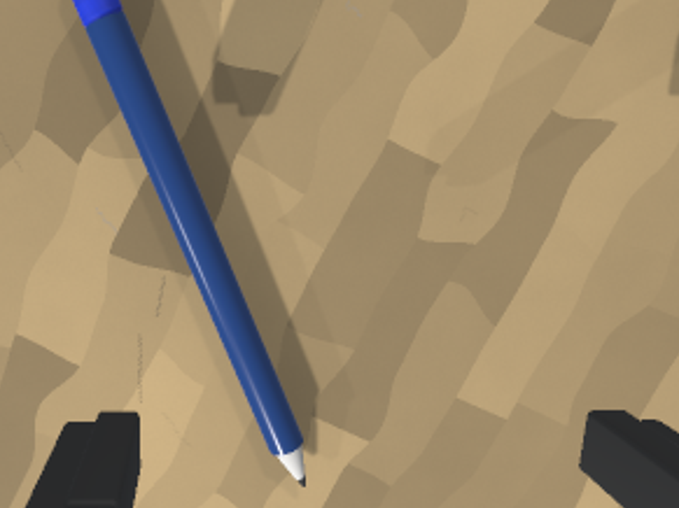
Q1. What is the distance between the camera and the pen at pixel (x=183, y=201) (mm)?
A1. About 135 mm

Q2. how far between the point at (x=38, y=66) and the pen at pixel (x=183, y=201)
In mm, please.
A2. About 46 mm

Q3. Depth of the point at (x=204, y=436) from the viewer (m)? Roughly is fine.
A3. About 0.16 m

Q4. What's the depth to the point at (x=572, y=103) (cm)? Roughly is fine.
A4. About 17 cm

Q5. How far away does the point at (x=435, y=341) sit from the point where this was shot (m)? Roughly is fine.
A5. About 0.17 m

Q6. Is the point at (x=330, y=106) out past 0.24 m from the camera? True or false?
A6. False

